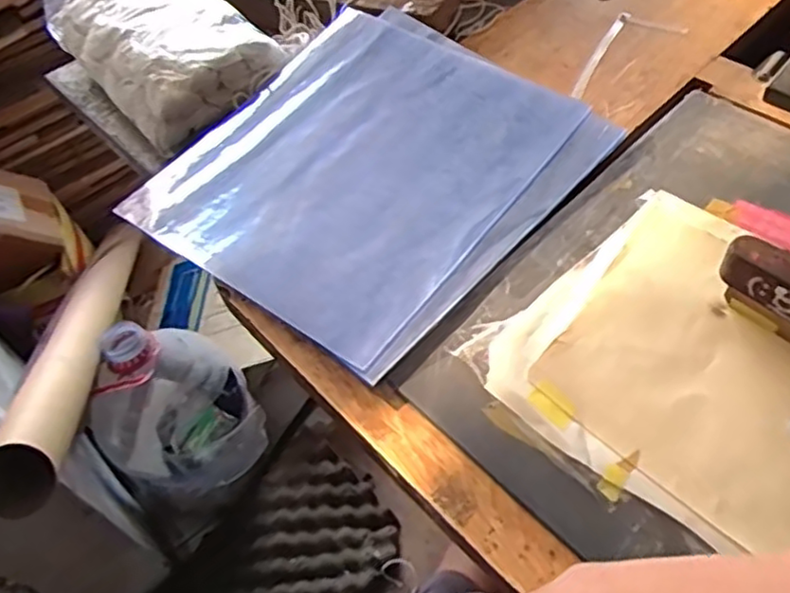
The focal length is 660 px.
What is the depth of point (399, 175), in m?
0.546
